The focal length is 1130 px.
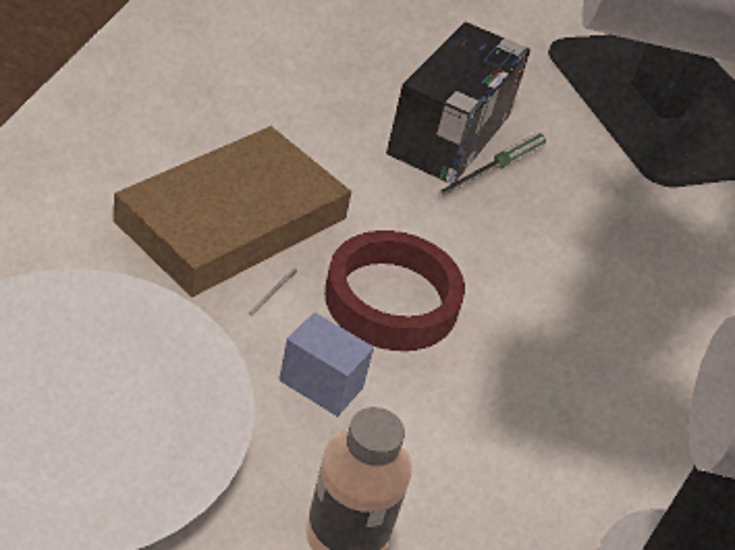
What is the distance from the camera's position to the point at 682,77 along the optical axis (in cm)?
101.6

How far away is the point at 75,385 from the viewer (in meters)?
0.72

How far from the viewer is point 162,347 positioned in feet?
2.46

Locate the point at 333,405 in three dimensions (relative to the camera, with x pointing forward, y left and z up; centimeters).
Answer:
(74.2, 2.3, -8.5)

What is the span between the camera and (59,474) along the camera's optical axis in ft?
2.21

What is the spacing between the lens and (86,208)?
845 millimetres

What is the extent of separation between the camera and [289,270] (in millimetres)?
836

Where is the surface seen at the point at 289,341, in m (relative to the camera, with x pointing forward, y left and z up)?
(0.731, 0.050, -0.043)

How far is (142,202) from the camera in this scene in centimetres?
81.7

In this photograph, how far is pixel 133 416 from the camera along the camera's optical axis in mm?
713

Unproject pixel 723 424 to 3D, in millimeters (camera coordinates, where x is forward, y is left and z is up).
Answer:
(538, -166, -70)

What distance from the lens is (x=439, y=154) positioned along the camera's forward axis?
92.8cm
